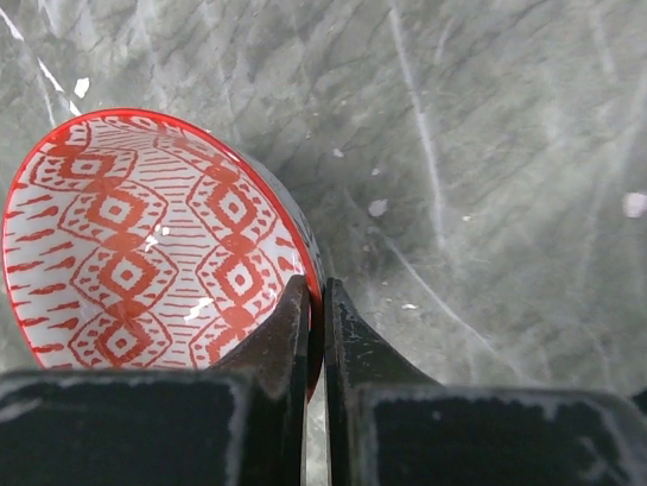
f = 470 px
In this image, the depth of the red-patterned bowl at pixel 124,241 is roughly 7.3 inches.
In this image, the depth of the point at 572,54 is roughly 7.2 inches.
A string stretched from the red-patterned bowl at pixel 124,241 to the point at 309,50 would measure 4.3 inches.
